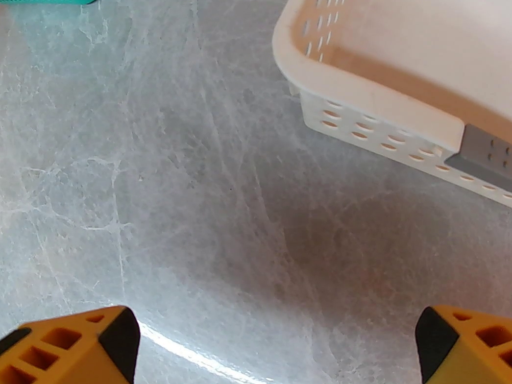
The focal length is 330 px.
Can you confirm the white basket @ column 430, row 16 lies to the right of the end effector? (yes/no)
yes
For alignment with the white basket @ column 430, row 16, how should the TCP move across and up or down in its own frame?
right: 10.5 cm / up: 8.4 cm
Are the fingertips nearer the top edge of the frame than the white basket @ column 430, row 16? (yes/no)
no
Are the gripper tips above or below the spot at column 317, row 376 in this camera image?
above
